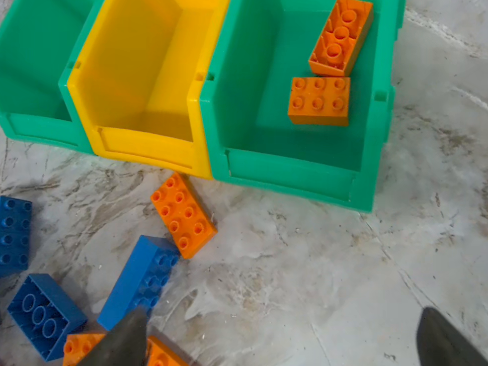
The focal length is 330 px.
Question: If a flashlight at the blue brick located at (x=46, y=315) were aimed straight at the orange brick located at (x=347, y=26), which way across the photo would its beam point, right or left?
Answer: Right

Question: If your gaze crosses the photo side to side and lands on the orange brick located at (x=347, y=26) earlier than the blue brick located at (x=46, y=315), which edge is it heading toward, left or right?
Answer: Left

